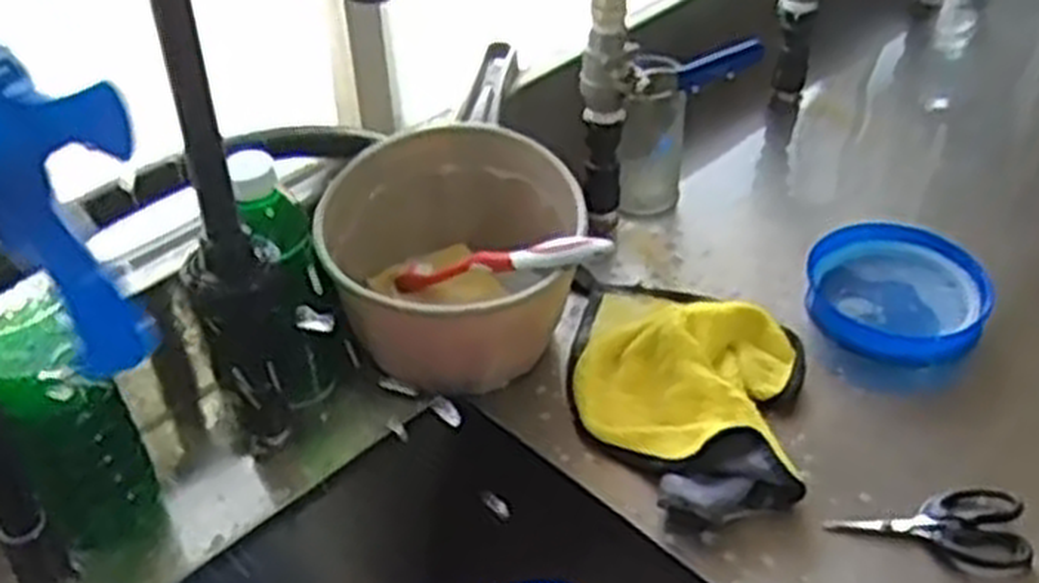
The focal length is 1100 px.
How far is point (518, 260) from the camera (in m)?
0.678
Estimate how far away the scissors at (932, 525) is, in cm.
63.3
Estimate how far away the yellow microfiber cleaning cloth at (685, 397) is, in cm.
70.0
